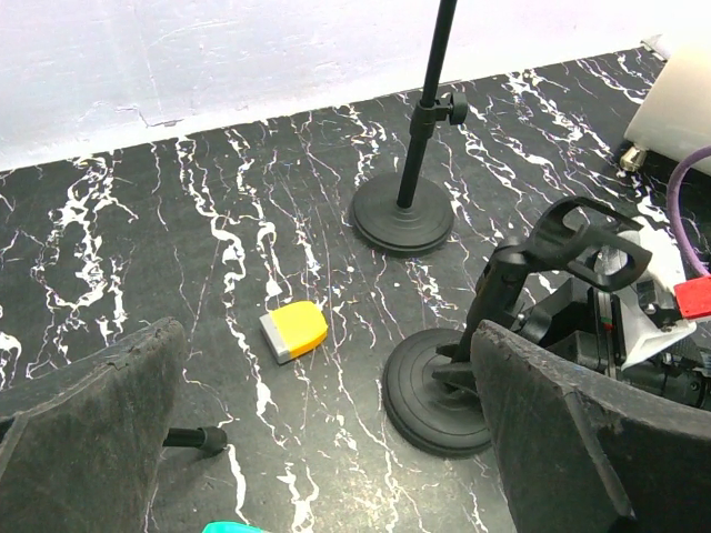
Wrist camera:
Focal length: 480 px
Going straight from the orange block located at 296,331 to the spot at 274,423 covers 7.9 centimetres.
Going straight from the spot at 76,312 to the spot at 407,32 covers 51.4 centimetres.
Going straight from the spot at 227,462 to the spot at 159,263 covers 21.1 centimetres.
Going straight from the spot at 197,360 to the spot at 560,304 covers 29.6 centimetres.
From the viewpoint of this photo, the orange block located at 296,331 is 41.8 centimetres away.
Of the spot at 407,32 and the spot at 76,312, the more distant from the viewpoint is the spot at 407,32.
Relative to the camera, the spot at 227,462 sits at a depth of 37.0 centimetres.
